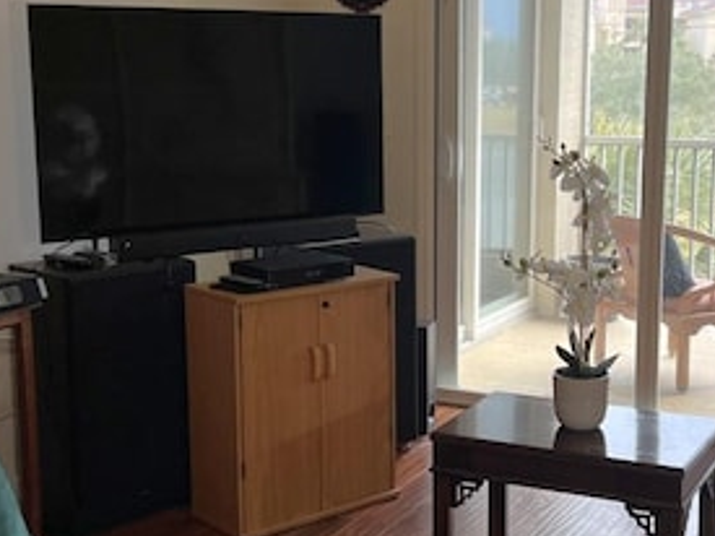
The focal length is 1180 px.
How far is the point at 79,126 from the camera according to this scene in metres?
3.43

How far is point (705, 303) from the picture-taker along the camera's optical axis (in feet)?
14.4

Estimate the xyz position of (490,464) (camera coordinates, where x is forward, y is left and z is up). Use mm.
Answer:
(2625, -298, -439)

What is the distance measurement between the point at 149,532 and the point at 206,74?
1378mm

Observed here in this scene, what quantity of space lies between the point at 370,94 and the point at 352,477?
50.6 inches

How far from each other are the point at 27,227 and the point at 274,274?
812 millimetres

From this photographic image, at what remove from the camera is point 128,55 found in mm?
3483

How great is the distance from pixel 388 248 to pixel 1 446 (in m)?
1.44

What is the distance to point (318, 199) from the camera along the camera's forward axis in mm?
3947

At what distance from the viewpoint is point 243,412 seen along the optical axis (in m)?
3.41

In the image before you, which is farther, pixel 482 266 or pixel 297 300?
pixel 482 266

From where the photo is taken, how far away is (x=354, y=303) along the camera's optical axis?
3.61 meters

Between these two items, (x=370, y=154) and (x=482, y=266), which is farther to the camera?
(x=482, y=266)

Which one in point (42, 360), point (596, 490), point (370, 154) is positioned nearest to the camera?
point (596, 490)

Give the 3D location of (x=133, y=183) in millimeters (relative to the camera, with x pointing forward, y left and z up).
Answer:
(3552, 653, 249)

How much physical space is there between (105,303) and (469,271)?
187cm

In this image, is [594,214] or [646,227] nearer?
[594,214]

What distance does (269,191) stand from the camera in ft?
12.6

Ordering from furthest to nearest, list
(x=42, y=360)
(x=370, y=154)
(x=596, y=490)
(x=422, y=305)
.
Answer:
(x=422, y=305) → (x=370, y=154) → (x=42, y=360) → (x=596, y=490)

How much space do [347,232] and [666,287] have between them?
1280 mm

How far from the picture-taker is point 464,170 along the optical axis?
15.5 feet

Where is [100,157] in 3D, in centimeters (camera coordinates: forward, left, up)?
(348, 73, 32)

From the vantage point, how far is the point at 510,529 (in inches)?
139
